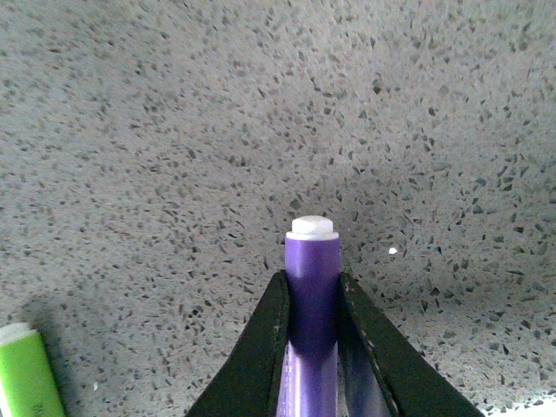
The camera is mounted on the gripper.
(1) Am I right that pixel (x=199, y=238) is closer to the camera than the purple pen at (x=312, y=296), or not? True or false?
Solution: False
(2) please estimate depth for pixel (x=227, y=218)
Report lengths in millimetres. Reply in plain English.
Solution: The camera is separated from pixel (x=227, y=218) by 117 mm.
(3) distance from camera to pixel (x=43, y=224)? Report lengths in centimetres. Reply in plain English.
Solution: The depth of pixel (x=43, y=224) is 13.2 cm.
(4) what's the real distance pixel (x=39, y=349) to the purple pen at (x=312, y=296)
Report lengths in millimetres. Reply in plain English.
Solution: Measured point to point, pixel (x=39, y=349) and the purple pen at (x=312, y=296) are 107 mm apart.
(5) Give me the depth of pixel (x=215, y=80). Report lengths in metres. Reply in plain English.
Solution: Pixel (x=215, y=80) has a depth from the camera of 0.119 m.
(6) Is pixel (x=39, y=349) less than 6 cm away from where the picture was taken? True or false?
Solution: False
